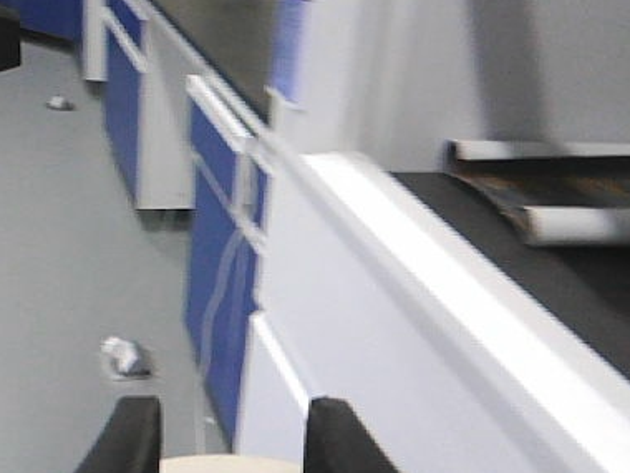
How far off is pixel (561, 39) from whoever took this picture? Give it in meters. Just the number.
0.862
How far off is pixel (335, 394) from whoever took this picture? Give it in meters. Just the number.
0.797
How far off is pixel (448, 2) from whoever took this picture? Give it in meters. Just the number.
0.797
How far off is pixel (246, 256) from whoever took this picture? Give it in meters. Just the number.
1.444
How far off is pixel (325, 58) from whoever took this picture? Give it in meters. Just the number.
0.791
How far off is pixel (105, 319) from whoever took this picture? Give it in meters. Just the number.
2.057
